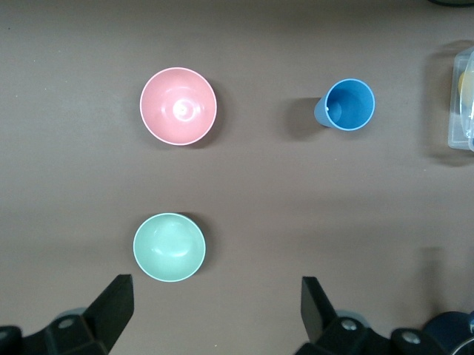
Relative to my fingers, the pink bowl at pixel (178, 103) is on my left.
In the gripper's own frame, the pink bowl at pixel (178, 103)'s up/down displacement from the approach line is 6.2 inches up.
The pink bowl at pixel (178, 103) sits 21.4 inches from the camera.
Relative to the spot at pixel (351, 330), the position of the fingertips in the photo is higher.
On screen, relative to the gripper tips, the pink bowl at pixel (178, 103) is higher.
